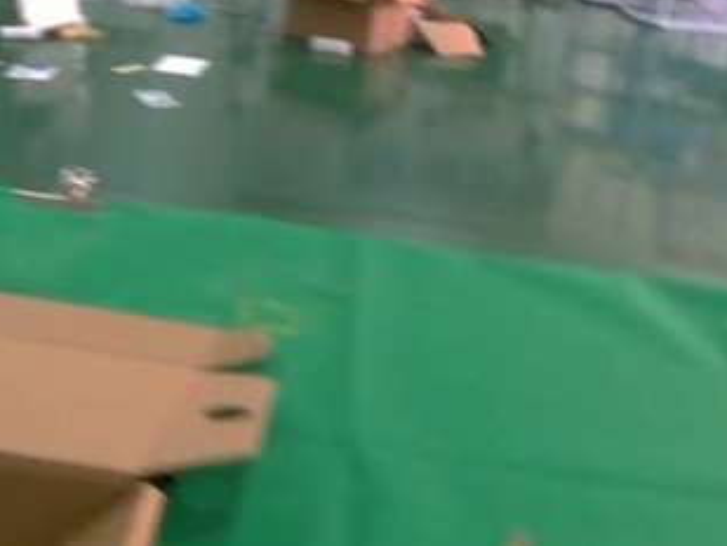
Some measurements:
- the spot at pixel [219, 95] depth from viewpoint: 3.5 m
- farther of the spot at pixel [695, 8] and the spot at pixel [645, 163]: the spot at pixel [695, 8]
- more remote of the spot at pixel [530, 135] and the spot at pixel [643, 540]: the spot at pixel [530, 135]
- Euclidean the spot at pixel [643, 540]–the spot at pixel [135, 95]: 3.2 m
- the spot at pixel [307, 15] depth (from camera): 4.2 m
